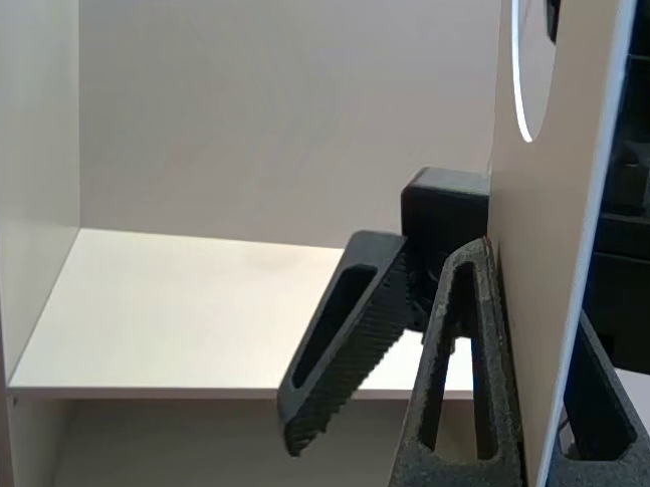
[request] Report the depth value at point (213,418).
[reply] approximately 1.332 m
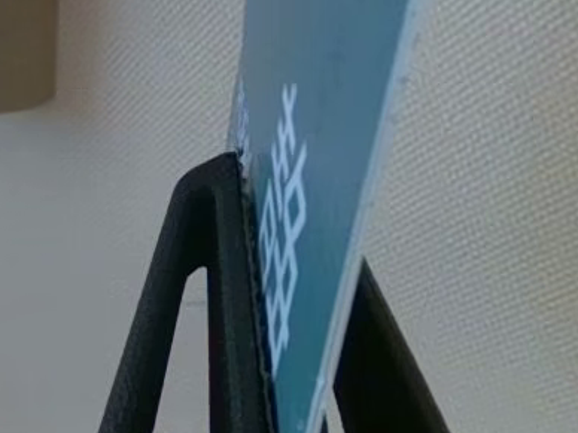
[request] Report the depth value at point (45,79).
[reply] approximately 0.206 m
